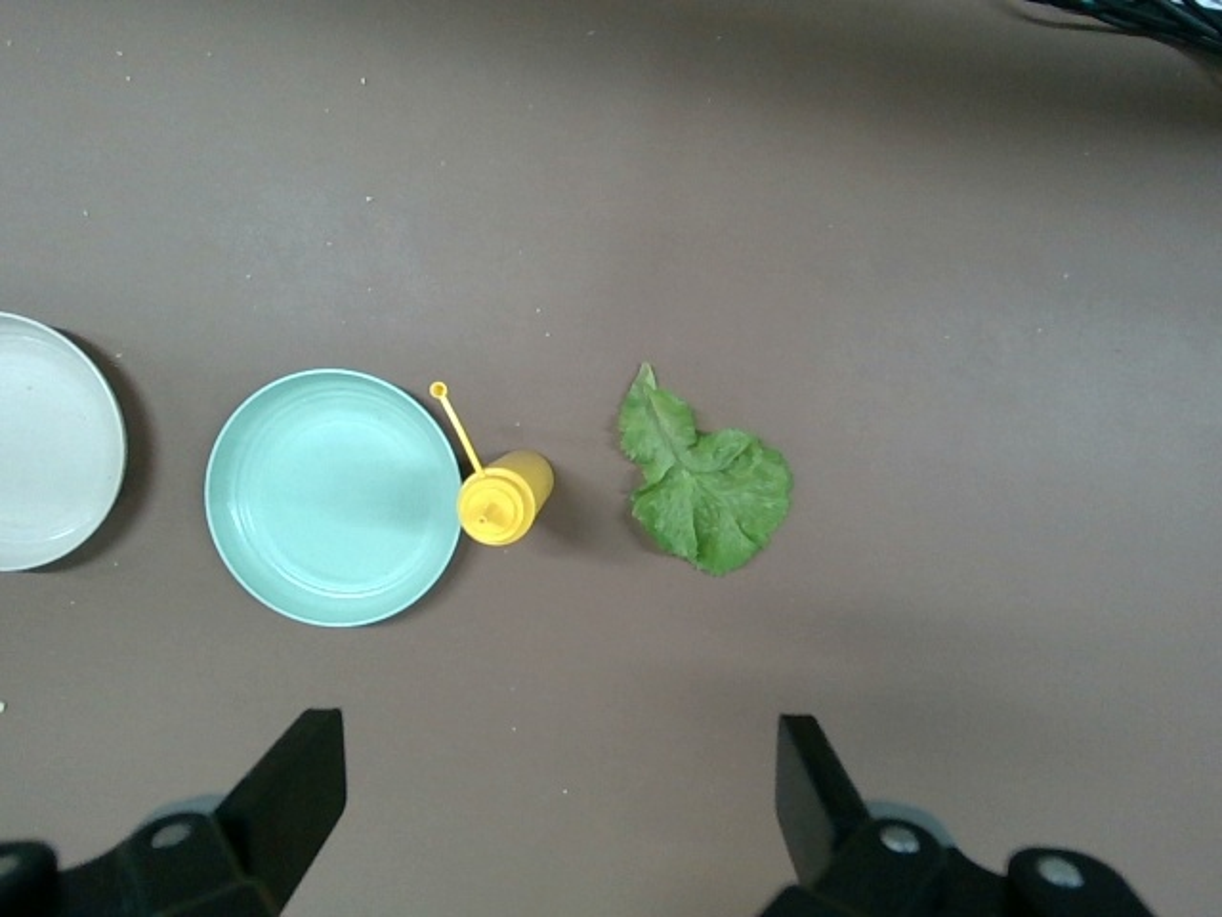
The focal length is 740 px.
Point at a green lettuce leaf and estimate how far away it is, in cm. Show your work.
Position in the image: (711, 501)
Edges: (618, 431), (770, 534)
Apparent span = √((770 - 618)² + (534 - 431)²) = 184 px
Physical span ≈ 14.4 cm
Depth = focal length × physical span / apparent span = 740 × 14.4 / 184 = 57.9 cm
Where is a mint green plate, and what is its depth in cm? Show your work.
Position in the image: (333, 472)
Edges: (332, 369), (332, 625)
Apparent span = 625 - 369 = 256 px
Physical span ≈ 19.8 cm
Depth = focal length × physical span / apparent span = 740 × 19.8 / 256 = 57.2 cm
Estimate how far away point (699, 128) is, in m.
0.566
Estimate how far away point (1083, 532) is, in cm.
59.1
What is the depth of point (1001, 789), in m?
0.608
